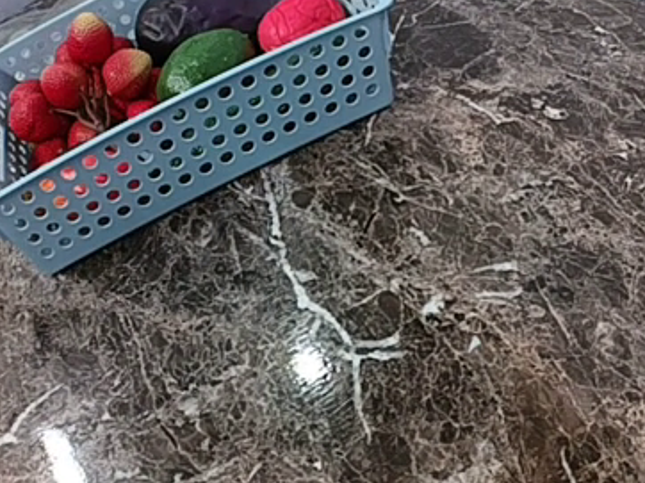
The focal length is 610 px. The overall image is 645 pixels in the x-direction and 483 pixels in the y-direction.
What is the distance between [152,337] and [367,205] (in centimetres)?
14.8

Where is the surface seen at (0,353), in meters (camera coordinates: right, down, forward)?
(-0.213, 0.072, 0.361)

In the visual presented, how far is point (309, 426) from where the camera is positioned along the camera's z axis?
286 millimetres

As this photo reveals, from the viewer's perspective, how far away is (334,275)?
33.7 cm

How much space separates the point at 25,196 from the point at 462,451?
0.28 metres

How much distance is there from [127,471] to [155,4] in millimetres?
334

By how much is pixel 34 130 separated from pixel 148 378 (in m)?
0.21

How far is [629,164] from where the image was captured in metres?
0.33

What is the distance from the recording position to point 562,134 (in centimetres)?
36.1

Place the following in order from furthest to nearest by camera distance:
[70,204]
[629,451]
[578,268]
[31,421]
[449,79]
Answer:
[449,79] > [70,204] > [31,421] > [578,268] > [629,451]

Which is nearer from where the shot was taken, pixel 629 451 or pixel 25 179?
pixel 629 451

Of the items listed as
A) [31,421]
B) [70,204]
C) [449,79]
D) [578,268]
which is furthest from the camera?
[449,79]

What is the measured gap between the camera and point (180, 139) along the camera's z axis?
35.6 cm

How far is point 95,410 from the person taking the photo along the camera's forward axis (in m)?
0.32

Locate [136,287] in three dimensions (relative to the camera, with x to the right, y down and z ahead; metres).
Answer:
(-0.115, 0.028, 0.367)

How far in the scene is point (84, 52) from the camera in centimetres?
40.8

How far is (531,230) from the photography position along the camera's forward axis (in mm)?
323

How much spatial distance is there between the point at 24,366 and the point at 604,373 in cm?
33.4

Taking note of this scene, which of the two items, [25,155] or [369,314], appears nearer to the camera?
[369,314]

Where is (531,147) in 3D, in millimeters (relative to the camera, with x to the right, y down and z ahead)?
(129, -59, 361)

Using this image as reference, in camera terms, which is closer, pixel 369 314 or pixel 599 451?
pixel 599 451

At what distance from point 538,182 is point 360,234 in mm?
110

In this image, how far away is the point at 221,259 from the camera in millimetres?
364
